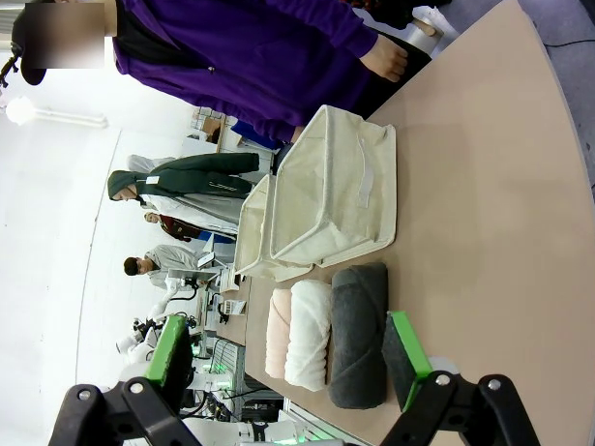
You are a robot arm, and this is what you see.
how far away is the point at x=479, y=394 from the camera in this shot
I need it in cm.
Somewhere near 8.6 centimetres.
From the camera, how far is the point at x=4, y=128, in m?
Roughly 4.505 metres.
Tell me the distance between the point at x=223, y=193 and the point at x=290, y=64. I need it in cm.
That's roughly 150.9 centimetres.
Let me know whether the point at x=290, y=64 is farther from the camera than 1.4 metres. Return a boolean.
False
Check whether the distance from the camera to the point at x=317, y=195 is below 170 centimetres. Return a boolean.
True
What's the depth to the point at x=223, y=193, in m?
About 2.094 metres.
